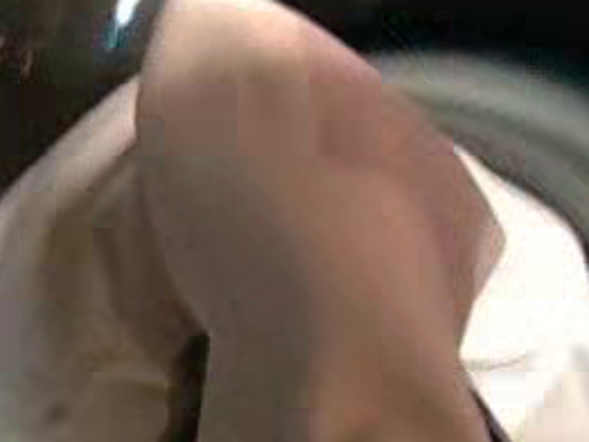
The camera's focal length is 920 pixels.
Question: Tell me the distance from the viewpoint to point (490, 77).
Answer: About 385 millimeters.

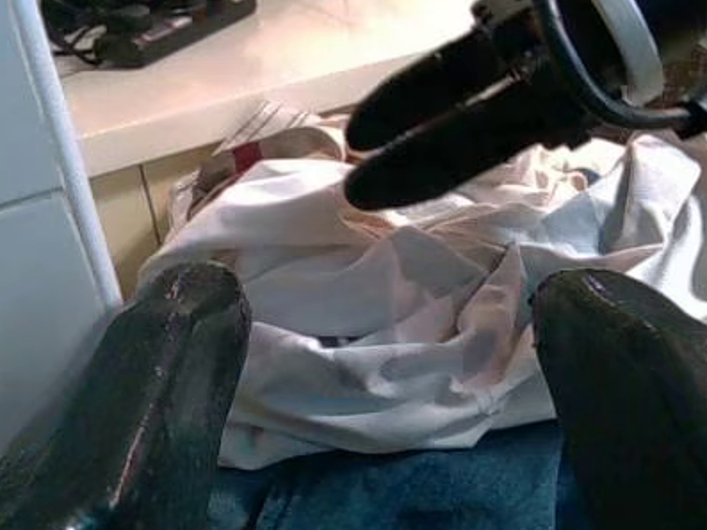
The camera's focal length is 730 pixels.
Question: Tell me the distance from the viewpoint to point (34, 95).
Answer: About 296 millimeters.

